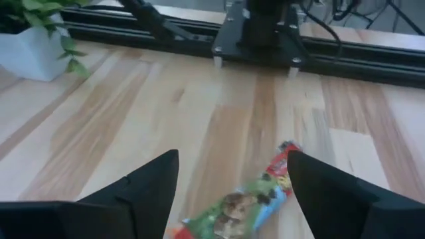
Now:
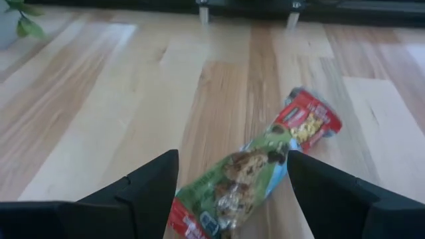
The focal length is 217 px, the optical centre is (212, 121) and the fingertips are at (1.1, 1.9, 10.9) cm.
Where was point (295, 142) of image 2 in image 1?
[280, 188]
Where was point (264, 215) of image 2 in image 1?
out of view
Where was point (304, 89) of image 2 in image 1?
[292, 142]
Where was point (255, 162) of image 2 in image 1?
[247, 202]
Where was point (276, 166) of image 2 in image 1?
[263, 207]
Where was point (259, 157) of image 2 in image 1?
[250, 198]
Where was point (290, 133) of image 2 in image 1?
[276, 181]
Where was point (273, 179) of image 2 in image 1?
[259, 218]
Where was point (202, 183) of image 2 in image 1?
[205, 216]
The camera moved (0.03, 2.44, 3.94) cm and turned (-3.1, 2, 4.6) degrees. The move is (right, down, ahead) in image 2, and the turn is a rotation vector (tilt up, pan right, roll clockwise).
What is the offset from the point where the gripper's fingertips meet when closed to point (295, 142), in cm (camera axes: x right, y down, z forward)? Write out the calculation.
Match in image 1: (280, 188)
Lens distortion: small
Corrected for the turn = (280, 188) rotated by (3.1, -2, -4.6) degrees = (275, 170)
Parallax in y = 170 − 142 = 28 px
Pixels from centre = 170 − 121 = 49 px
Depth = (focal length × move down − pixels from centre × move ahead) ÷ parallax = (217 × 2.44 − 49 × 3.94) ÷ 28 = (529.48 − 193.06) ÷ 28 = 336.42 ÷ 28 = 12.0 cm
Right of the camera = (x − centre x) × depth ÷ focal length = (295 − 212) × 12.0 ÷ 217 = 4.6 cm
Down from the camera = (y − centre y) × depth ÷ focal length = (142 − 121) × 12.0 ÷ 217 = 1.2 cm
From the fingertips = (right, down, depth) − fingertips = (4.6, 1.2, 12.0) − (1.1, 1.9, 10.9) = (3.5, -0.7, 1.1) cm
Between the fingers? maybe
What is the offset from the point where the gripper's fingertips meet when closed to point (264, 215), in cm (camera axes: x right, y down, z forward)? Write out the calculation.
Match in image 1: out of view, so can't triangulate
Depth by eye ≈ 11.4 cm
Right of the camera = (x − centre x) × depth ÷ focal length = (264 − 212) × 11.4 ÷ 217 = 2.7 cm
Down from the camera = (y − centre y) × depth ÷ focal length = (215 − 121) × 11.4 ÷ 217 = 4.9 cm
From the fingertips = (right, down, depth) − fingertips = (2.7, 4.9, 11.4) − (1.1, 1.9, 10.9) = (1.6, 3.0, 0.5) cm
Between the fingers? no
